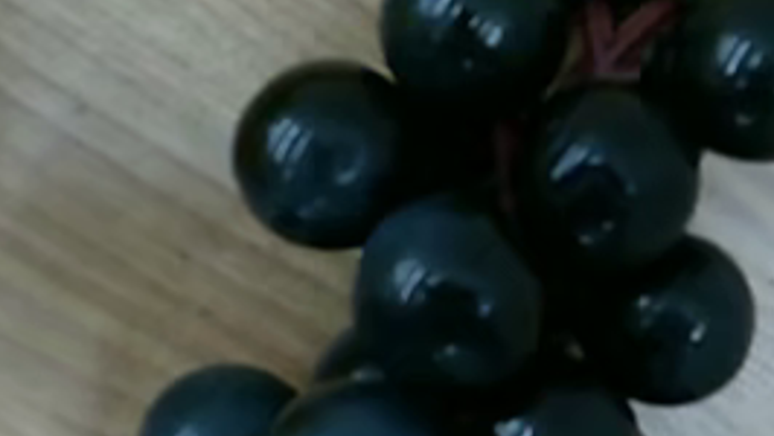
Is the breadth of the grapes smaller than 4 centimeters?
yes
How far is the grapes from where the picture was taken? Reply in plain English.
Maybe 11.3 centimeters.
